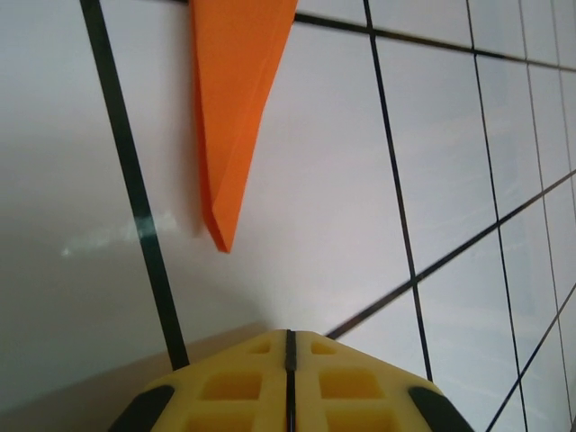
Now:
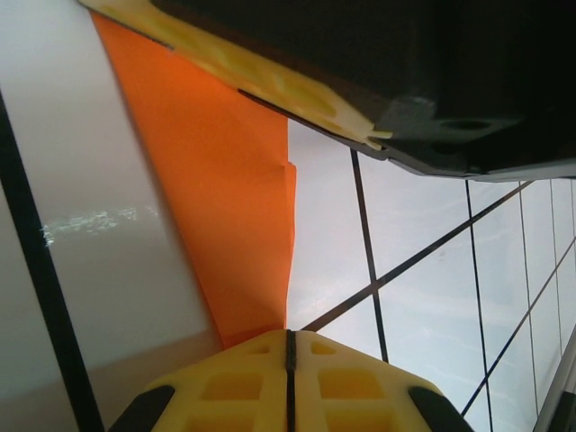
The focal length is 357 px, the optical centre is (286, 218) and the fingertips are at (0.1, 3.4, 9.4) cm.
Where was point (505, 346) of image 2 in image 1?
[530, 358]
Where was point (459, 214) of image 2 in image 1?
[487, 217]
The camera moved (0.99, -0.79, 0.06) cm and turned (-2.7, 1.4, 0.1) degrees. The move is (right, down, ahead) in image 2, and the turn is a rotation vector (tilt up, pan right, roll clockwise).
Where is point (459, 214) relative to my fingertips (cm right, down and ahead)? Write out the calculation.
In image 1: (487, 217)
Lens distortion: small
Without the rotation = (487, 217) rotated by (2.7, -1.4, -0.1) degrees = (476, 200)
Shift in x = 476 − 459 = 17 px
Pixels from centre = 476 − 286 = 190 px
Depth = (focal length × move right − pixels from centre × move ahead) ÷ shift = (357 × 0.99 − 190 × 0.06) ÷ 17 = (353.43 − 11.4) ÷ 17 = 342.03 ÷ 17 = 20.1 cm
Right of the camera = (x − centre x) × depth ÷ focal length = (459 − 286) × 20.1 ÷ 357 = 9.7 cm
Down from the camera = (y − centre y) × depth ÷ focal length = (214 − 218) × 20.1 ÷ 357 = -0.2 cm
Offset = (right, down, depth) − fingertips = (9.7, -0.2, 20.1) − (0.1, 3.4, 9.4) = (9.6, -3.6, 10.7) cm
Between the fingers? no
